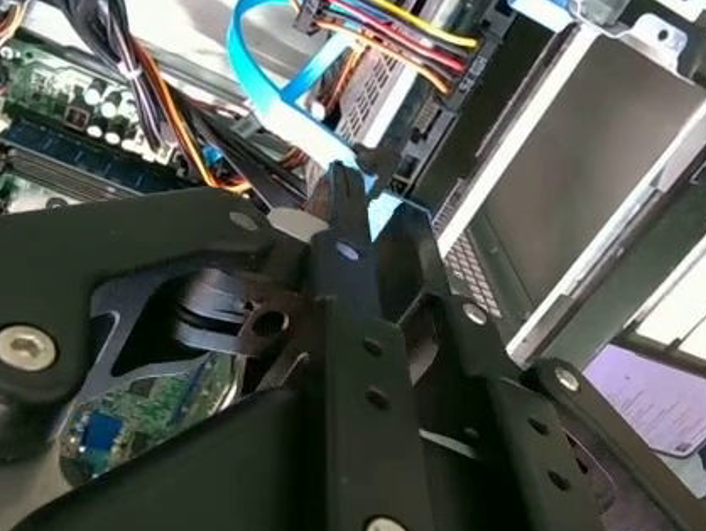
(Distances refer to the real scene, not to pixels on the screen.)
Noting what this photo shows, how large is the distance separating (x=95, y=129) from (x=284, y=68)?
0.100 m

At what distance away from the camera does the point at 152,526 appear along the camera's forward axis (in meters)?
0.062

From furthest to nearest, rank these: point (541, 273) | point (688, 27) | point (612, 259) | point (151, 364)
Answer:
1. point (541, 273)
2. point (612, 259)
3. point (688, 27)
4. point (151, 364)

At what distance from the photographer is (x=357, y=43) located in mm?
264

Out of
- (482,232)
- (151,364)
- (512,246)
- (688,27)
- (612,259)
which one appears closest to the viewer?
(151,364)

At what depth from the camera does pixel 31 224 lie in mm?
84

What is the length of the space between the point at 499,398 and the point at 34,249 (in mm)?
66

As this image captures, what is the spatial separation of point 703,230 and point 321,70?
162mm

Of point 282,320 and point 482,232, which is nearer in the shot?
point 282,320

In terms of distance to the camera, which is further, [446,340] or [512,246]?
[512,246]

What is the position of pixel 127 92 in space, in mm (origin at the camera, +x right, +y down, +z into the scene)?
(-112, -86, 326)

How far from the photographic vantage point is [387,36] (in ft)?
0.618

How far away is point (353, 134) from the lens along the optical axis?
0.237 metres

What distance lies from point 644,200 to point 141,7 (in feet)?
0.814

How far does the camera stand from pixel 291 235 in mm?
118

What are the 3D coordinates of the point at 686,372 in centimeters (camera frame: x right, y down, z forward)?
(23.4, 7.5, 47.7)

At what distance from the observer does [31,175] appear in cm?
33.9

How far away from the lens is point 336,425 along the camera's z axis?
7.5 cm

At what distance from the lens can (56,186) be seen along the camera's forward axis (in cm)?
34.5

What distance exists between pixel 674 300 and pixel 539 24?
1.050ft

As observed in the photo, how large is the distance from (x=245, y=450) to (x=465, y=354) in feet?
0.154

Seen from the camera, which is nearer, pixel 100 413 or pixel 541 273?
pixel 541 273

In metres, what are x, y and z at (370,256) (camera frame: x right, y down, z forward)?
(0.003, -0.002, 0.122)
